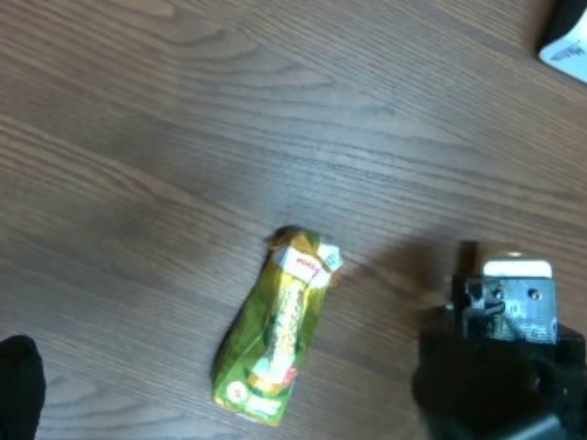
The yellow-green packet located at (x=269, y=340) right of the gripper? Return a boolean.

False

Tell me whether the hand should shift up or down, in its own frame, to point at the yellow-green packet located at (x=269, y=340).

Down.

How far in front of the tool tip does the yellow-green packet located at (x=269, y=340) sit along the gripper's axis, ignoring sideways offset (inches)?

~8.6 in.

